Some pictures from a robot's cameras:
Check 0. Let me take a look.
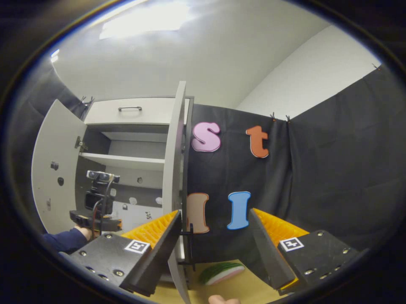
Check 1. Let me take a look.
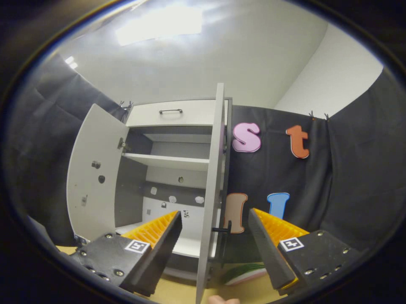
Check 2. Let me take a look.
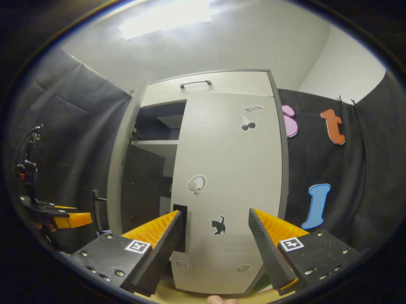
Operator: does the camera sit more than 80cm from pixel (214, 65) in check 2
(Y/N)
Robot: Y
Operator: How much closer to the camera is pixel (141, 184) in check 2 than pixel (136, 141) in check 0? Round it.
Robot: 24cm
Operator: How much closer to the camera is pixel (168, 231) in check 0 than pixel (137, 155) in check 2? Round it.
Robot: 40cm
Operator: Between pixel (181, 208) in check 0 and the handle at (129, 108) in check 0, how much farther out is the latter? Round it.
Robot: Approximately 10cm
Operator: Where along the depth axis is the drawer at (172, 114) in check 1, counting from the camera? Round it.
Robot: Approximately 58cm
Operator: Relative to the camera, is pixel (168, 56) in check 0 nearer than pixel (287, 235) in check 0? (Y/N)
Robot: N
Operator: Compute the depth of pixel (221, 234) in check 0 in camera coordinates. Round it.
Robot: Approximately 71cm
